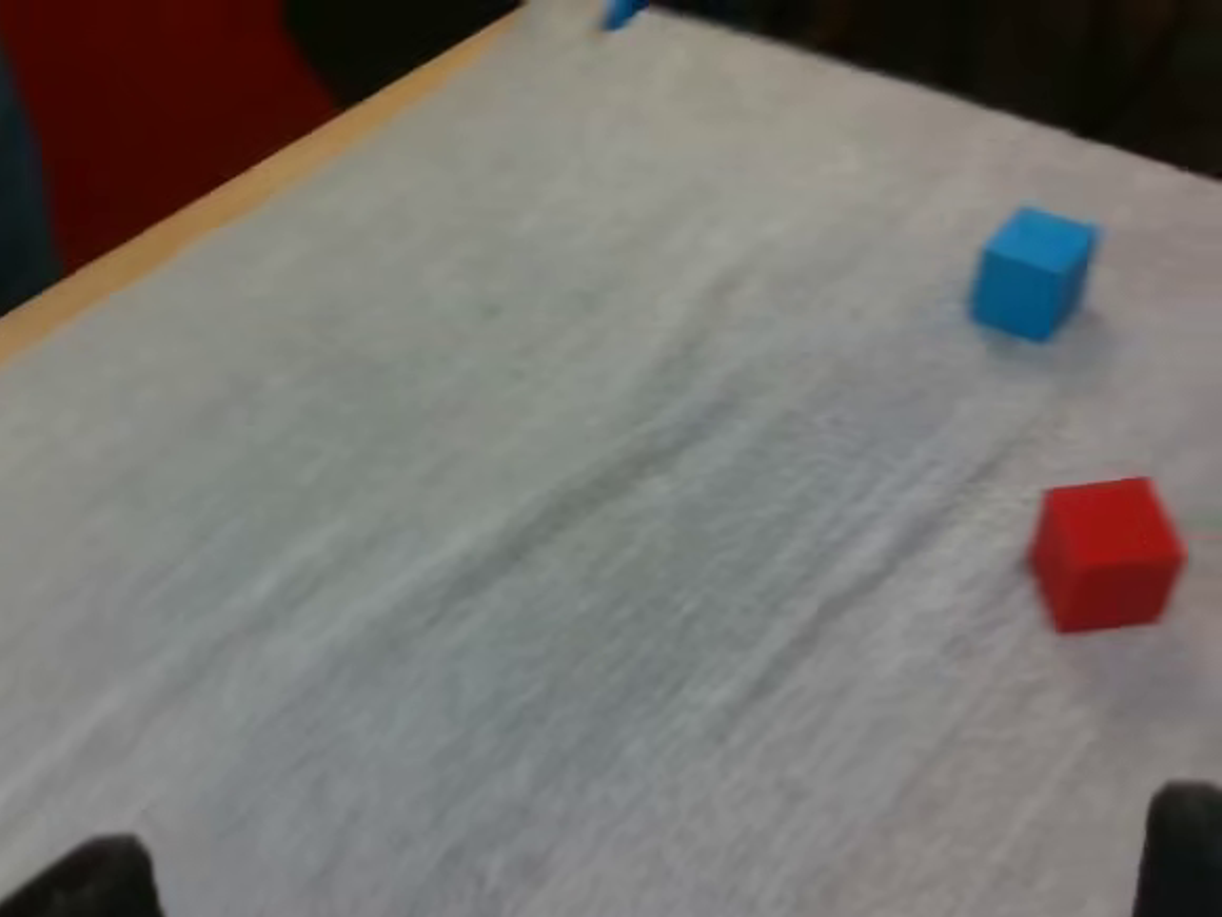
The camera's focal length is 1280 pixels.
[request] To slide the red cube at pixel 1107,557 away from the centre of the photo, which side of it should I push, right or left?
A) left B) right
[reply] A) left
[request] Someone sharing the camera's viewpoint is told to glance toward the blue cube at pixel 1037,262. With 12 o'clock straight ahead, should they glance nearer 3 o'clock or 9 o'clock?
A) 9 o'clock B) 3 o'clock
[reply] B) 3 o'clock
